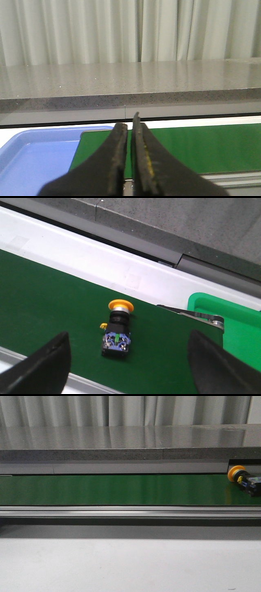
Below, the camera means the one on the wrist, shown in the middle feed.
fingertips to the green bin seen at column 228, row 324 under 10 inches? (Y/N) N.
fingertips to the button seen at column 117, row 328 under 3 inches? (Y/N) N.
